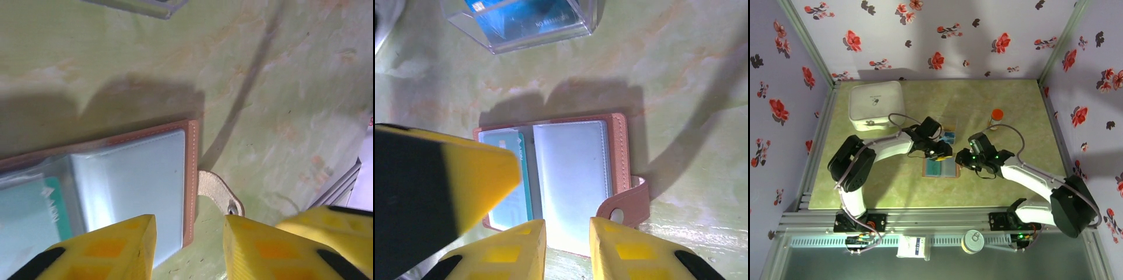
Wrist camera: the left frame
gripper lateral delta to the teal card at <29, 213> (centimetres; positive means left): 6.5
